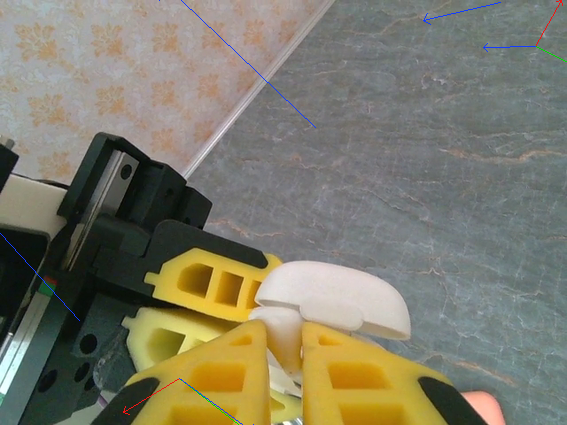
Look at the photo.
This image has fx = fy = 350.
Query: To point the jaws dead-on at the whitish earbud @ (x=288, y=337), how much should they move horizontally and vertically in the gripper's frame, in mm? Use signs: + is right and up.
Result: (0, 2)
